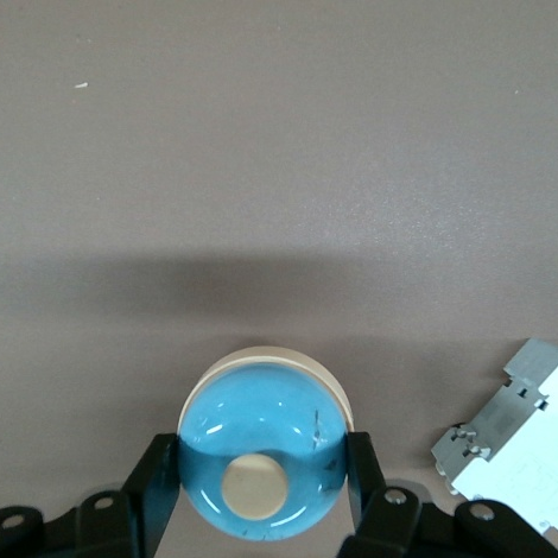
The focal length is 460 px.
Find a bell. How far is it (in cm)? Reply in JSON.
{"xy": [266, 456], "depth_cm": 13.3}
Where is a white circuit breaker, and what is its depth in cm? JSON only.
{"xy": [550, 456], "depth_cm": 18.3}
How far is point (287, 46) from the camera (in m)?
0.211
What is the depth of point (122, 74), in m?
0.216
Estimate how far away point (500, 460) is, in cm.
18.4
